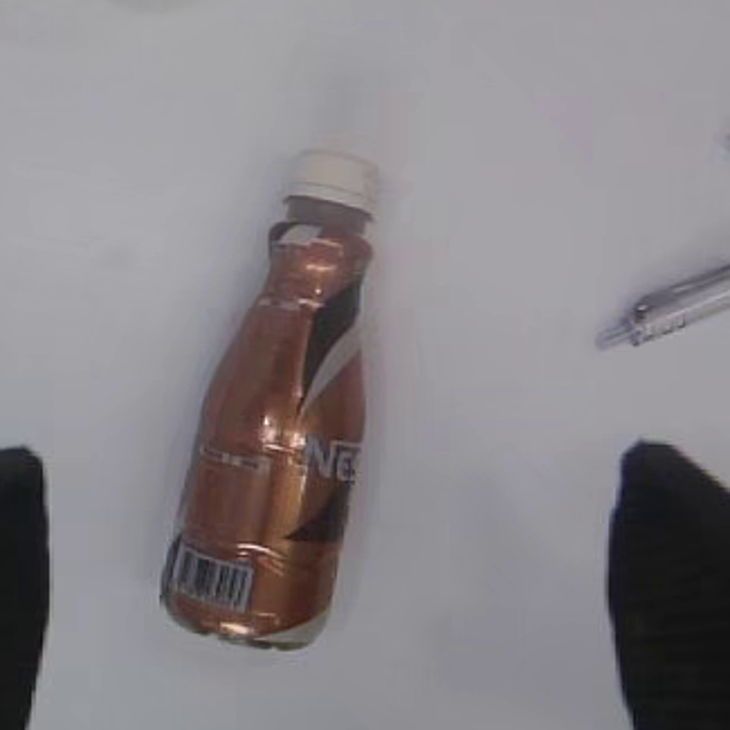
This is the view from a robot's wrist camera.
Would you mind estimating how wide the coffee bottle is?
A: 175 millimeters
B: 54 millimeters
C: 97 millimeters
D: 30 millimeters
B
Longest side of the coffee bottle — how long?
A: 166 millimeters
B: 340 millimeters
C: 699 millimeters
A
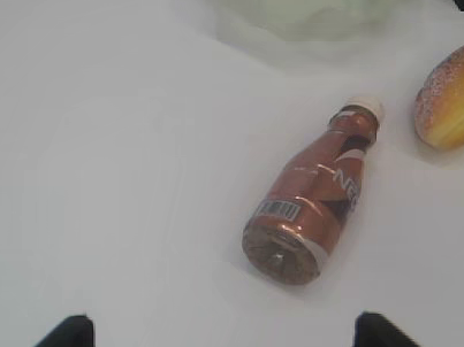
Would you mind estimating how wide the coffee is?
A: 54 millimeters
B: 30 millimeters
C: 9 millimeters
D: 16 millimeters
A
